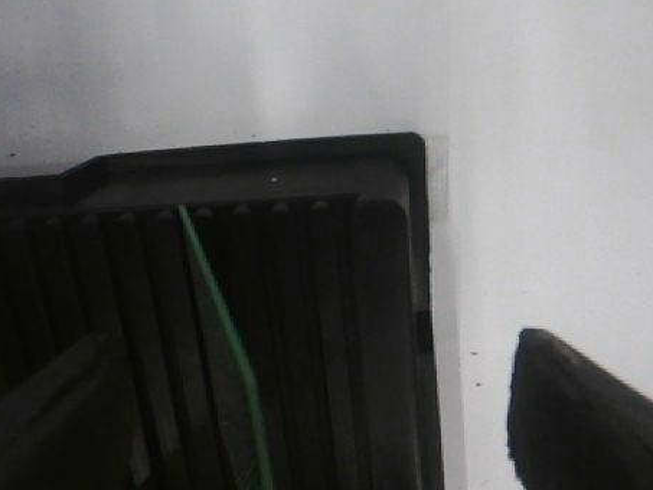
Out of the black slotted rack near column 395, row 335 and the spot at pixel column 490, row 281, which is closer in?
the black slotted rack near column 395, row 335
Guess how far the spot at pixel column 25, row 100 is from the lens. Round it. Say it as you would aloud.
nineteen centimetres
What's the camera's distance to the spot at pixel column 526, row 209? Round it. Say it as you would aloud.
nineteen centimetres
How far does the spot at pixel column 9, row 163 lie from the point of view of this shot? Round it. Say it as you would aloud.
twenty centimetres
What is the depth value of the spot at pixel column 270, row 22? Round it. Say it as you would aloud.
eighteen centimetres
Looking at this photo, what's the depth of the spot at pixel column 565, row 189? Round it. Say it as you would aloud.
nineteen centimetres
